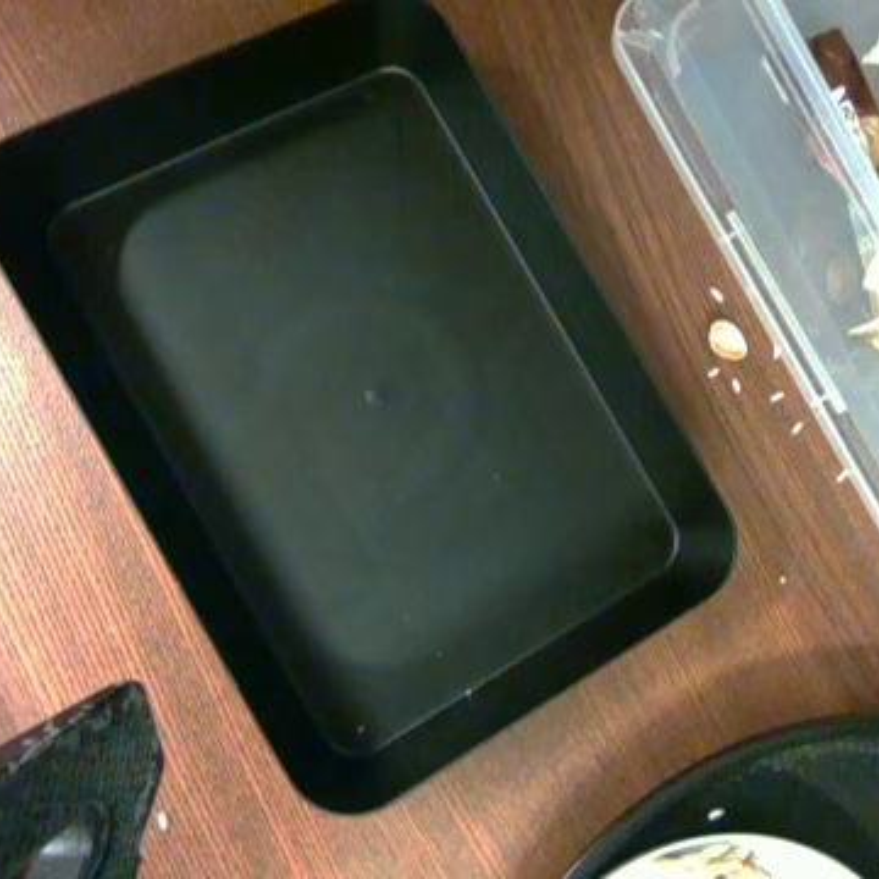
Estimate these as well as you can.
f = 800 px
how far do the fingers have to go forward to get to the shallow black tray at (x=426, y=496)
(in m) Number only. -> 0.215
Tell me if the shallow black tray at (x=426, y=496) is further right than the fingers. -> no
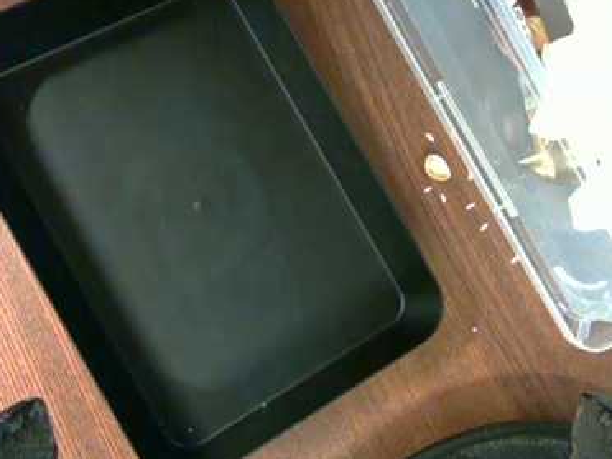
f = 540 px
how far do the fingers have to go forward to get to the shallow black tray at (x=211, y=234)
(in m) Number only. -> 0.225
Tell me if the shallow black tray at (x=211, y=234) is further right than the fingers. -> no
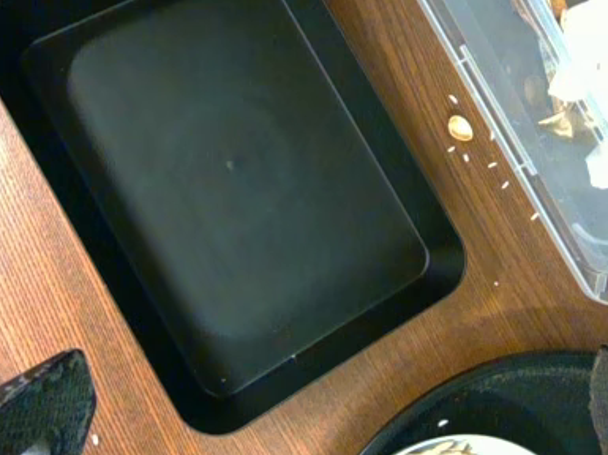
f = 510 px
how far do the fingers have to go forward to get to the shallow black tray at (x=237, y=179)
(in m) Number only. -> 0.229
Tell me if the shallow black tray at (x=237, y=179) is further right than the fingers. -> no
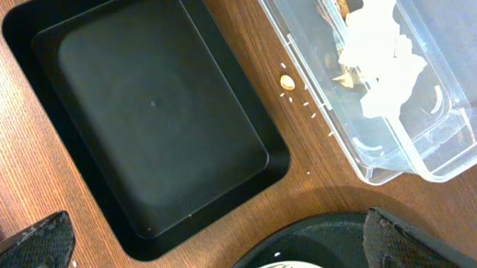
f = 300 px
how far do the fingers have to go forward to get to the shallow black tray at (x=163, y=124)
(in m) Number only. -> 0.223
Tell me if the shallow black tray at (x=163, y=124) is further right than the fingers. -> no
